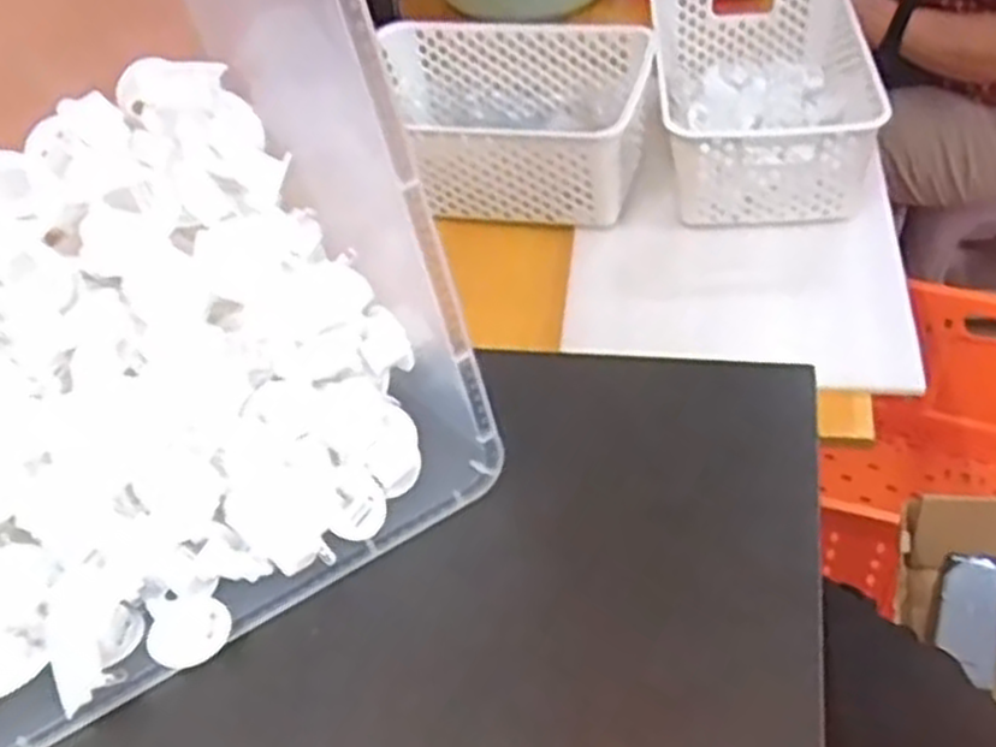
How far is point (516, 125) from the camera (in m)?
0.929
